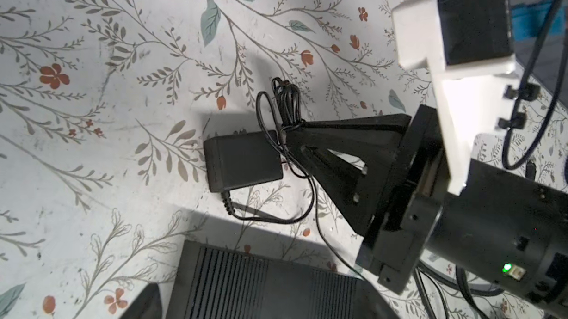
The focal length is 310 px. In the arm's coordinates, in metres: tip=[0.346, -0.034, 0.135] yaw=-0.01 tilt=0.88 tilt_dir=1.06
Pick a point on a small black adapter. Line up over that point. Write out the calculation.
Small black adapter: pixel (243, 161)
Going straight down, the gripper lands at: (156, 257)
Offset right in the image ≈ 0.046 m
Offset up in the image ≈ 0.057 m
Image right, in the arm's axes = (cos(yaw), sin(yaw)) = (cos(-0.01), sin(-0.01)) = (1.000, -0.010)
Image up, in the arm's axes = (-sin(yaw), cos(yaw)) = (0.010, 1.000)
Move = offset right × image right + offset up × image up = 0.046 × (1.000, -0.010) + 0.057 × (0.010, 1.000) = (0.047, 0.057) m
Goal = tip + move = (0.346, -0.034) + (0.047, 0.057) = (0.393, 0.023) m
Distance to move = √(0.047² + 0.057²) = 0.074 m
Lined up before the move (within 0.02 m)? 0.074 ≥ 0.02, so no
